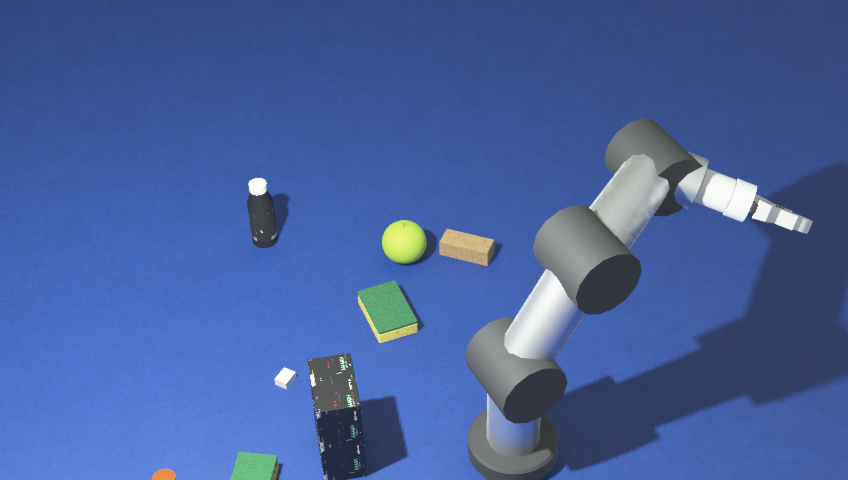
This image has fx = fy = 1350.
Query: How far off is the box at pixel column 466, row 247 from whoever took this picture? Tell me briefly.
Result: Close to 7.6 ft.
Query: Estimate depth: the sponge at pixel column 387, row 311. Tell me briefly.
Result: Its depth is about 7.2 ft.
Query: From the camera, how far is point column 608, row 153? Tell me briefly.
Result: Roughly 6.6 ft.
